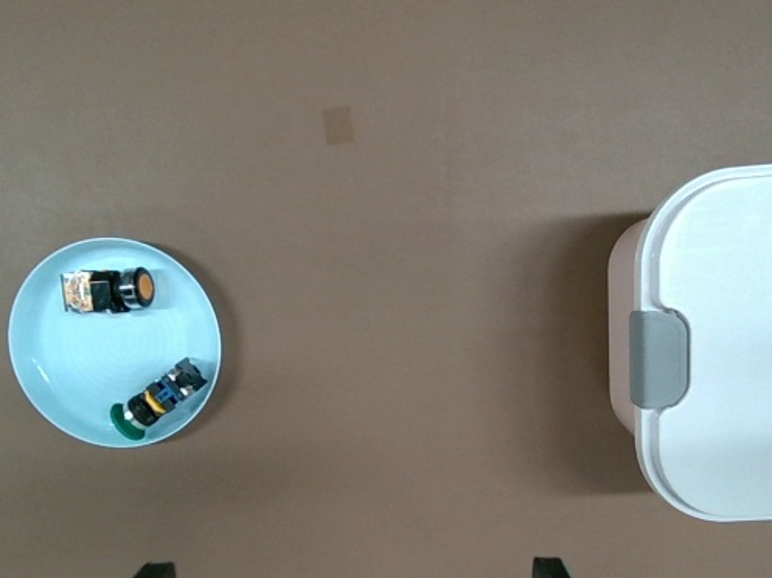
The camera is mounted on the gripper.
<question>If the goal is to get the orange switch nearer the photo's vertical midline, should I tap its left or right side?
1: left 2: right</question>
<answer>1</answer>
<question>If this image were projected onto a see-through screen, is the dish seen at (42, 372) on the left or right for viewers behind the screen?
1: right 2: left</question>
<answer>1</answer>
